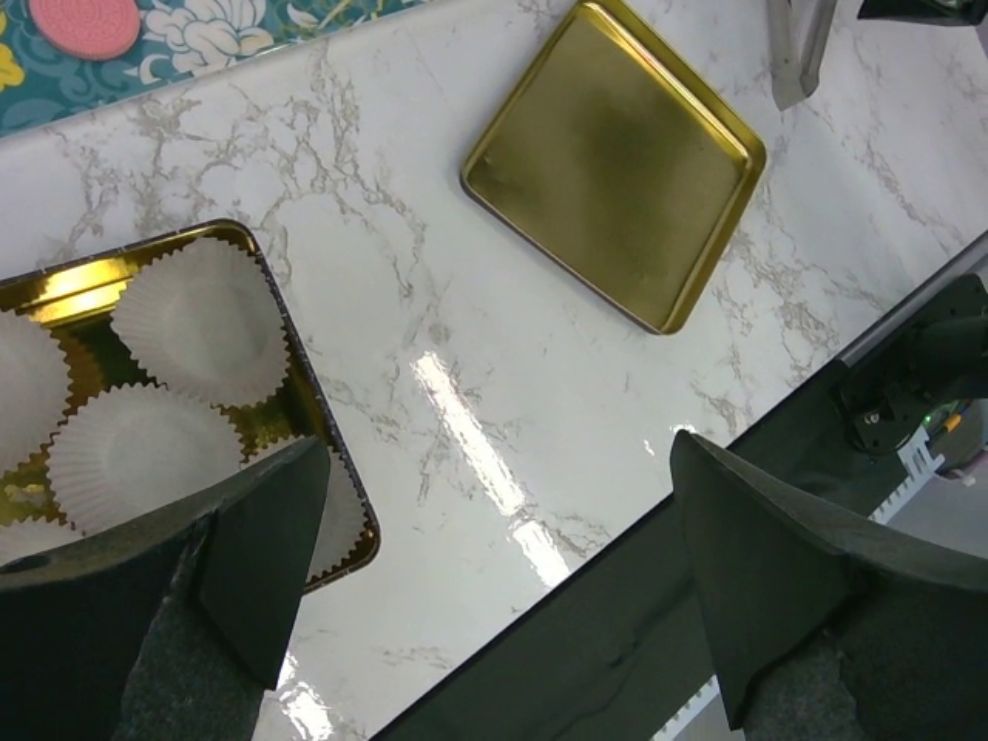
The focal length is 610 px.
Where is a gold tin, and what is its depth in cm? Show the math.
Pixel: (612, 158)
Endpoints: (520, 80), (730, 238)
Span in the image = √((730 − 520)² + (238 − 80)²) = 263 px
Real span ≈ 17.7 cm
Distance from the camera = focal length × real span ÷ span in the image = 610 × 17.7 ÷ 263 = 41.1 cm
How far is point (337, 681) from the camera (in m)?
0.319
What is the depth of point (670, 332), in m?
0.388
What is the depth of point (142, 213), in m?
0.300
